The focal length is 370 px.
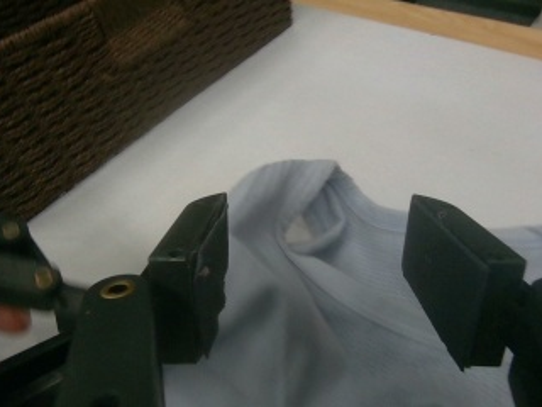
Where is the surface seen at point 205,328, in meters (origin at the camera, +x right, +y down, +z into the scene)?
(-0.014, 0.026, 0.077)

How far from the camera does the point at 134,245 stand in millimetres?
277

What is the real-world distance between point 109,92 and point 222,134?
0.10 meters

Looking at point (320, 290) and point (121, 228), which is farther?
point (121, 228)

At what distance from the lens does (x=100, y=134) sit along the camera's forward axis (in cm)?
31.8

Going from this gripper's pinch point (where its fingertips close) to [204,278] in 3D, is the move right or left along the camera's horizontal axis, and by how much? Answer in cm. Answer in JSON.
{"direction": "left", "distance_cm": 2.6}

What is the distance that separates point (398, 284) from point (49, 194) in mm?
279

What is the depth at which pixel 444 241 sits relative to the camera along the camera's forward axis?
80 millimetres

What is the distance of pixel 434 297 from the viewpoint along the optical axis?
3.34 inches

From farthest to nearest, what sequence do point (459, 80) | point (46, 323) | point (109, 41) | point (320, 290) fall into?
point (459, 80) → point (109, 41) → point (46, 323) → point (320, 290)

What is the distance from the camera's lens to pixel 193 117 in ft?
1.18

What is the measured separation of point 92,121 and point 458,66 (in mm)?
341

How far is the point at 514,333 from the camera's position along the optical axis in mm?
67

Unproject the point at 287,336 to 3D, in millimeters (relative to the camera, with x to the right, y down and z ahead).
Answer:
(9, 74, 206)

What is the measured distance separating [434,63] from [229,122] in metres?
0.21

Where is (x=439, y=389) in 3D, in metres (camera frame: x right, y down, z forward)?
(0.087, 0.096, 0.187)

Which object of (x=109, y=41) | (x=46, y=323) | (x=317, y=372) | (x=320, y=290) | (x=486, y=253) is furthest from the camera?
(x=109, y=41)

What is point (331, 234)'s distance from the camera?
24.3 cm

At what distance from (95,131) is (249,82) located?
158 millimetres

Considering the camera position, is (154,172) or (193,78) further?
(193,78)

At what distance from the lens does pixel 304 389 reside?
19.4 centimetres

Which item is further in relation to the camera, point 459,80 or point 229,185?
point 459,80

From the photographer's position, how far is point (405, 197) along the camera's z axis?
0.879ft

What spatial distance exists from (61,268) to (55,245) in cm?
2.6

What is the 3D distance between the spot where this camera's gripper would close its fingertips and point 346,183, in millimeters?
155

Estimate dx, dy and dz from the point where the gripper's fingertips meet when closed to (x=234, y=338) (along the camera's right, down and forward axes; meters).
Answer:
(-0.032, 0.069, 0.095)

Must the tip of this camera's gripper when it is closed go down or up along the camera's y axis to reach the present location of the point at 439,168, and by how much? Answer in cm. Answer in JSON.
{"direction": "up", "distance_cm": 3.3}
